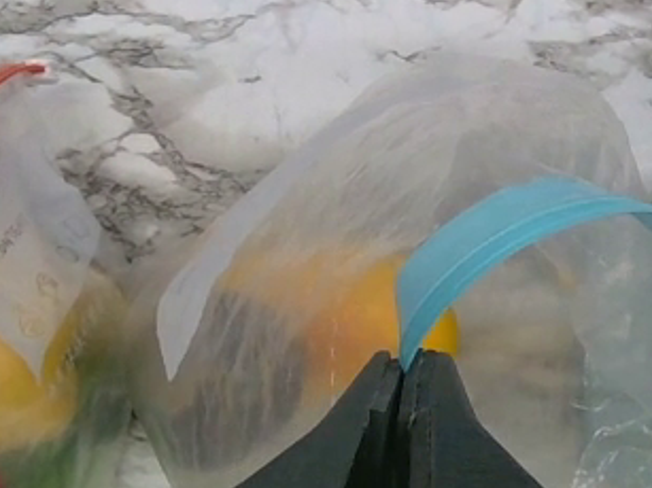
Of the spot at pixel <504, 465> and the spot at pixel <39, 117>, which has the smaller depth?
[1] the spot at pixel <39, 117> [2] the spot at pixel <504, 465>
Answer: [2]
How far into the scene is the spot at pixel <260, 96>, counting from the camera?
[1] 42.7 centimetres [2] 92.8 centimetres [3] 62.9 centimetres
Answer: [1]
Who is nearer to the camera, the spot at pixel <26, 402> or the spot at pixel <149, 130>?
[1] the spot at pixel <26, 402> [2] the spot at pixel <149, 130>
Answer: [1]
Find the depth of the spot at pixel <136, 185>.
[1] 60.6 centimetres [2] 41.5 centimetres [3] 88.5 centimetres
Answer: [2]
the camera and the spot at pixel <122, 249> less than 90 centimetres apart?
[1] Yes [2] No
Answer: [1]
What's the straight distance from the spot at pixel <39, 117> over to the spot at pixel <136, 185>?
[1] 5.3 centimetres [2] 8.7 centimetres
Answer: [1]
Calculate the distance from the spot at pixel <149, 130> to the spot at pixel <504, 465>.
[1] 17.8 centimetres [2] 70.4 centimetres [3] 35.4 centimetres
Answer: [3]
